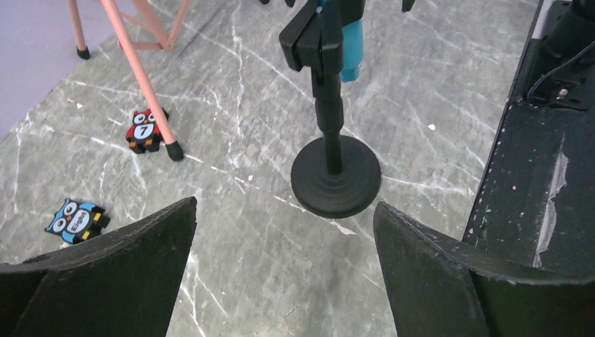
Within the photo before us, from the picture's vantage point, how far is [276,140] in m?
0.420

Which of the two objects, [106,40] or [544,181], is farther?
[106,40]

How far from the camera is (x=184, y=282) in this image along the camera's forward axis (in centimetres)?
34.6

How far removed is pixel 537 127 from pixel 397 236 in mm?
367

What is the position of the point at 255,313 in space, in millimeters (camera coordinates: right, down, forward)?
(-44, 151, 319)

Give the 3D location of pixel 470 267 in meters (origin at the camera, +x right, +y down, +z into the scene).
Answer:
(0.041, 0.023, 0.071)

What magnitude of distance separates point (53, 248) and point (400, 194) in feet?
1.476

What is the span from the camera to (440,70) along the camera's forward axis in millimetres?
432

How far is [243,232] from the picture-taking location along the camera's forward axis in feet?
1.193

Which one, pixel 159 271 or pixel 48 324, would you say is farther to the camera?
pixel 159 271

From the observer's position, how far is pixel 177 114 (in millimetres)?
473

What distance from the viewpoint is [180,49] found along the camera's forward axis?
54.7 centimetres

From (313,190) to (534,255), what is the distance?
234 millimetres

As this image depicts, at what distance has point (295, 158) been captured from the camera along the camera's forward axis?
0.390 metres

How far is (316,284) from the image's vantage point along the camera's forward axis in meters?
0.323

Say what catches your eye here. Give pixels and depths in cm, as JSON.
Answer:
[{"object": "red owl", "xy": [145, 131], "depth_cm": 44.1}, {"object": "blue owl", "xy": [77, 220], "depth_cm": 38.7}]

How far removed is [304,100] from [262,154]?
0.105 meters

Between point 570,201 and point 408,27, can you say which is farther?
point 408,27
